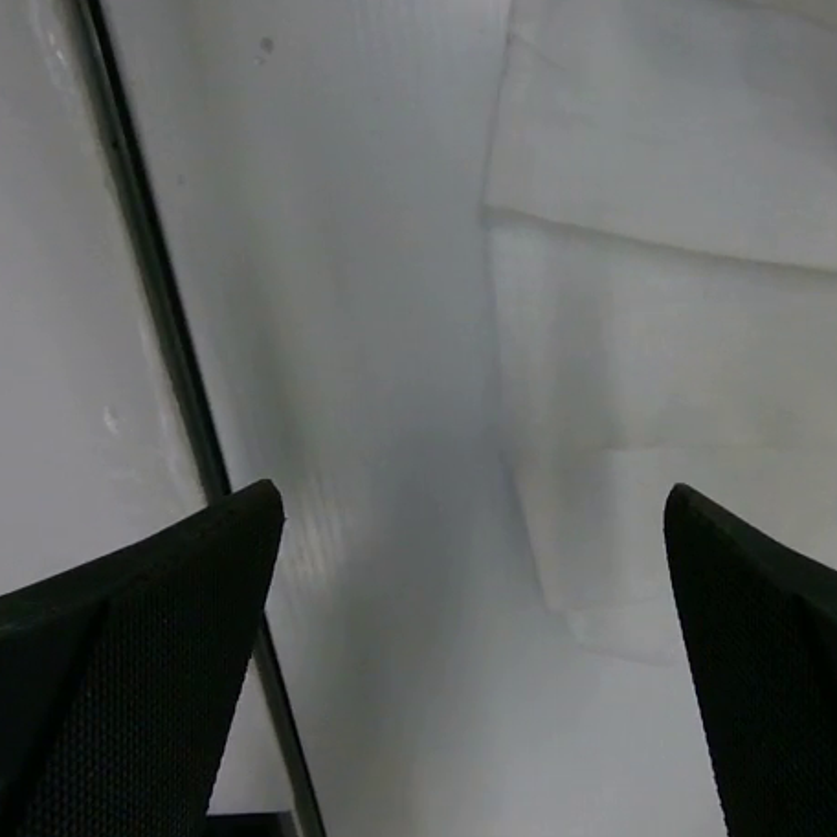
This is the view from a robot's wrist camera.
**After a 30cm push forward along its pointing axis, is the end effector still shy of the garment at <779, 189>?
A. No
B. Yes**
A. No

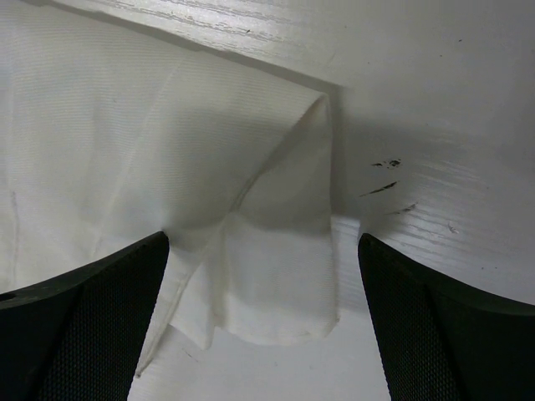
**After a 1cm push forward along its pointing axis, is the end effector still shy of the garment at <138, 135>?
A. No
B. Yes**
B. Yes

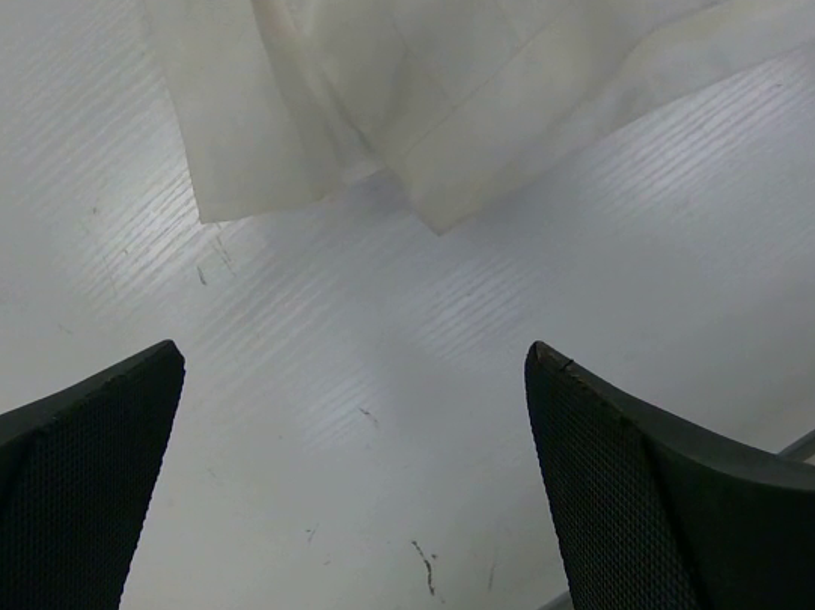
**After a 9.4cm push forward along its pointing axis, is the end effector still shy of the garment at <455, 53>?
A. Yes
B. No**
A. Yes

